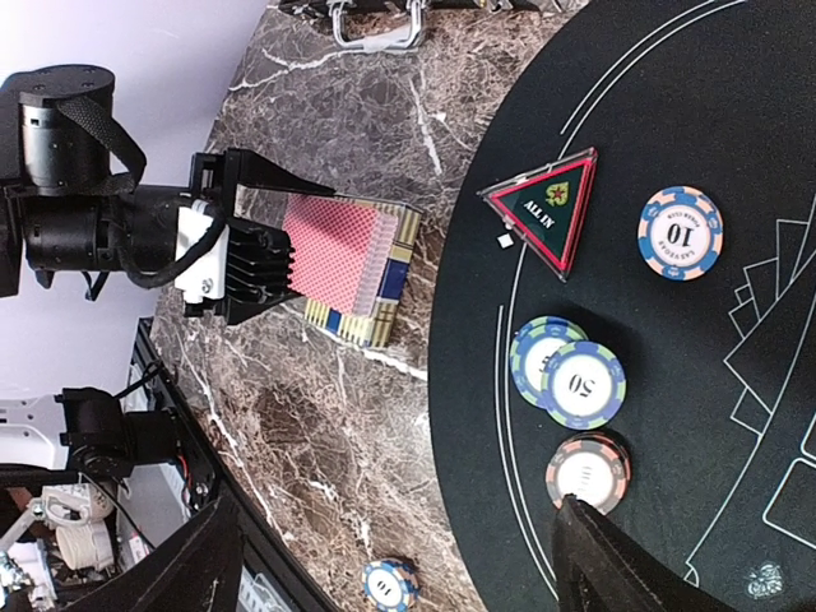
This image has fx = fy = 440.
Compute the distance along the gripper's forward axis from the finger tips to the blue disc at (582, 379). about 8.6 cm
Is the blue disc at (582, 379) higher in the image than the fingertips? yes
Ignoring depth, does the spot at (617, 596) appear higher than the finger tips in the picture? no
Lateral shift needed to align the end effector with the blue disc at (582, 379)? right: 8.1 cm
